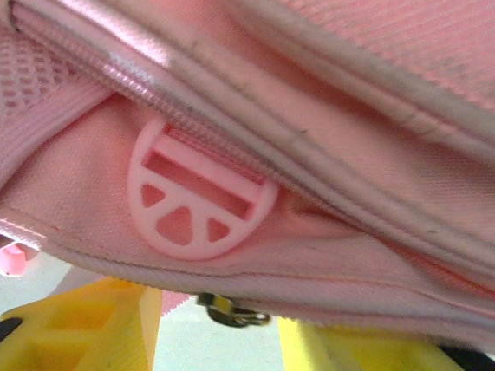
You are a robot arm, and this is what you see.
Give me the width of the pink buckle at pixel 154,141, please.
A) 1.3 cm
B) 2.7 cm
B
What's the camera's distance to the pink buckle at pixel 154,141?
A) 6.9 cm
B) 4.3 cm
A
